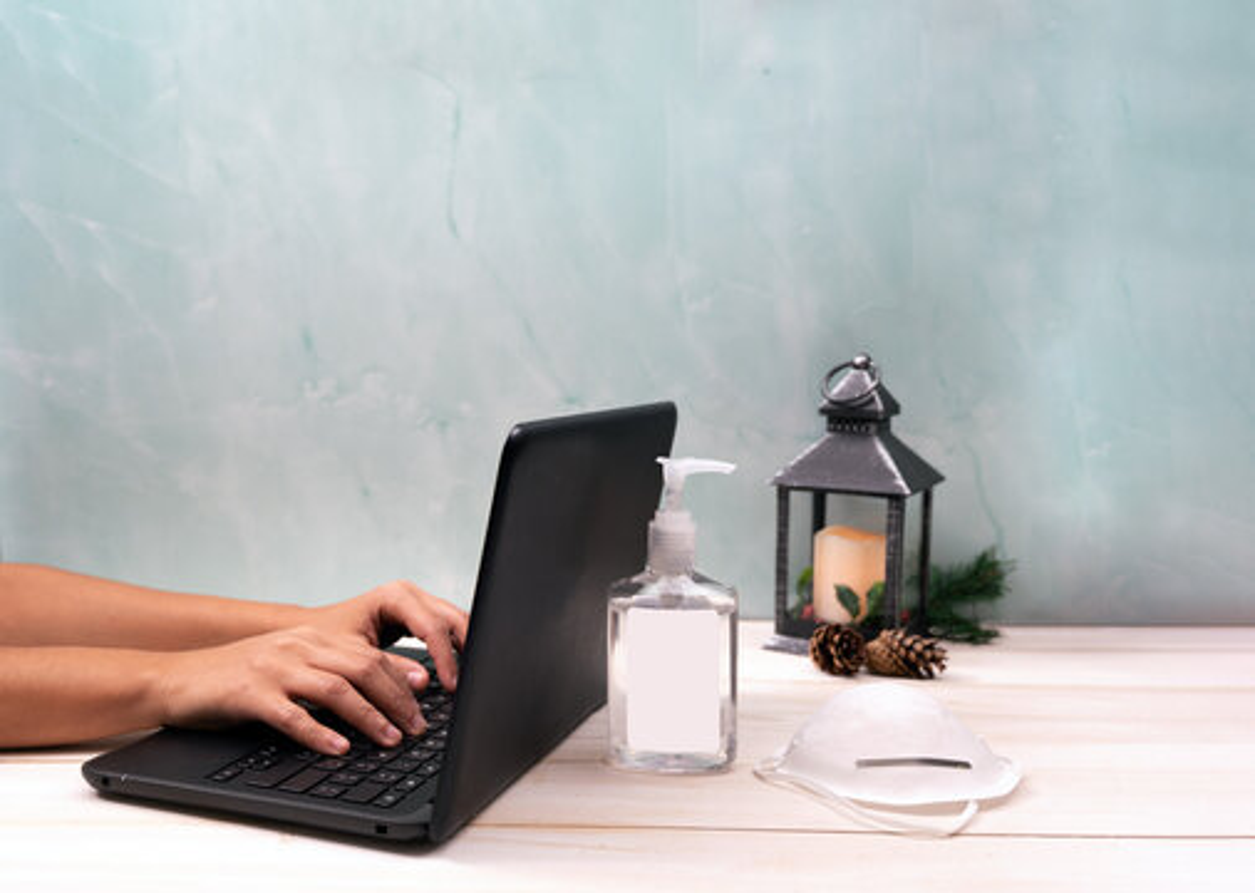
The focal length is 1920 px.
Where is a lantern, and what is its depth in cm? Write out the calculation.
Pixel: (839, 544)
Edge pixels: (804, 648), (871, 360)
Apparent span = √((871 − 804)² + (648 − 360)²) = 296 px
True span ≈ 21.1 cm
Distance = focal length × true span / apparent span = 1920 × 21.1 / 296 = 136.9 cm
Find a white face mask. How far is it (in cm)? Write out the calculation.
Pixel: (891, 760)
Edge pixels: (765, 760), (1018, 777)
Apparent span = √((1018 − 765)² + (777 − 760)²) = 254 px
True span ≈ 13.4 cm
Distance = focal length × true span / apparent span = 1920 × 13.4 / 254 = 101.3 cm
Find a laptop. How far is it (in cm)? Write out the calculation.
Pixel: (499, 666)
Edge pixels: (241, 814), (673, 432)
Apparent span = √((673 − 241)² + (814 − 432)²) = 577 px
True span ≈ 30.0 cm
Distance = focal length × true span / apparent span = 1920 × 30.0 / 577 = 99.8 cm
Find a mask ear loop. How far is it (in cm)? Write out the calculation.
Pixel: (861, 809)
Edge pixels: (755, 772), (958, 832)
Apparent span = √((958 − 755)² + (832 − 772)²) = 212 px
True span ≈ 11.5 cm
Distance = focal length × true span / apparent span = 1920 × 11.5 / 212 = 104.2 cm
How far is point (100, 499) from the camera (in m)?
1.496
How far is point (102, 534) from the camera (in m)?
1.498
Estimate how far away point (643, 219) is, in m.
1.459
